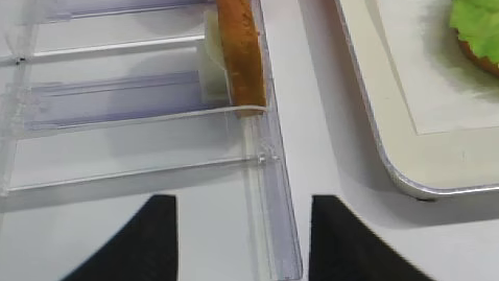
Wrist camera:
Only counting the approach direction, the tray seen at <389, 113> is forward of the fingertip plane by 0.206 m.
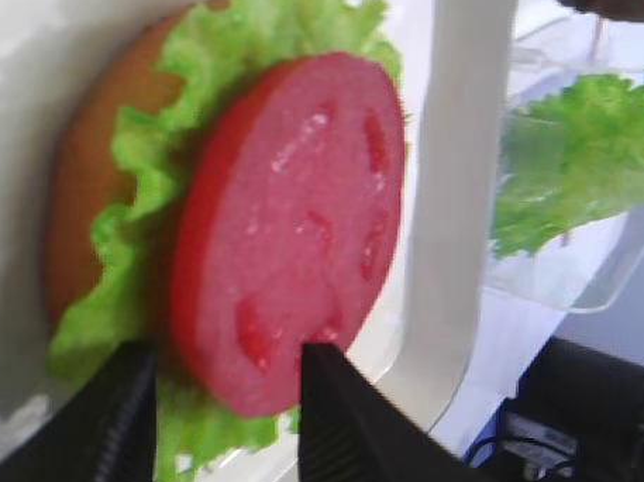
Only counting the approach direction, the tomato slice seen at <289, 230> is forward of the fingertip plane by 0.025 m.
